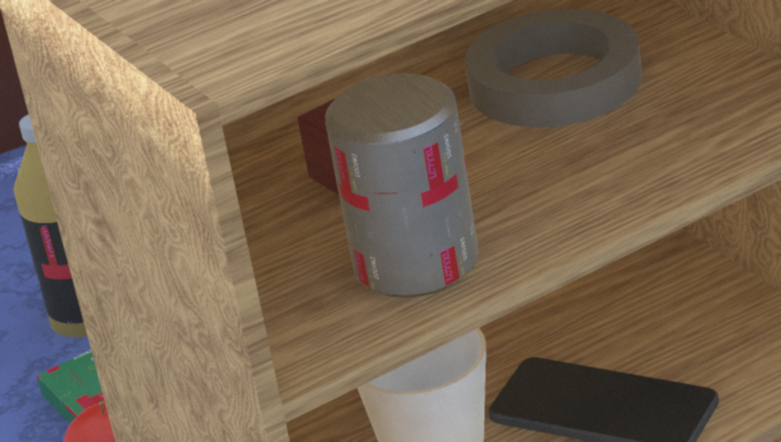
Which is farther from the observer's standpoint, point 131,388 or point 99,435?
point 99,435

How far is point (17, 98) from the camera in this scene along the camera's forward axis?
235.9 centimetres

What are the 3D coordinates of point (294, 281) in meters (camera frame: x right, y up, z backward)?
(-0.056, -0.035, -1.384)

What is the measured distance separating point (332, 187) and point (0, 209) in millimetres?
895

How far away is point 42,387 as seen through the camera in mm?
1996

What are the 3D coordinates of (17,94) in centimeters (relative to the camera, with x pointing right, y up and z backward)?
(-37.3, 12.7, -235.7)

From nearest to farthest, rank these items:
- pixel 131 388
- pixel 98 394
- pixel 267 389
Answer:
pixel 267 389
pixel 131 388
pixel 98 394

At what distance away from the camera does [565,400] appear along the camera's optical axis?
1.549m

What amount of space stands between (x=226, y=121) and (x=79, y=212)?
0.262m

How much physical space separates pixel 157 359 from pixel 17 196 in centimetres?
64.4

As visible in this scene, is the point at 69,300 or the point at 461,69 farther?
the point at 69,300

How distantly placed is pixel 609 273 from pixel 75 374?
0.532 metres

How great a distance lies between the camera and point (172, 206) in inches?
49.89

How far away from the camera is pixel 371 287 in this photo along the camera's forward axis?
1356 mm

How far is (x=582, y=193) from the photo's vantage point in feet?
4.652

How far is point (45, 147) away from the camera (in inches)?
56.44

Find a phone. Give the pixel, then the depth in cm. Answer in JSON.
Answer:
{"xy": [601, 404], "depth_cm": 153.9}

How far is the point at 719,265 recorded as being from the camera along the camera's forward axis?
166.8 centimetres
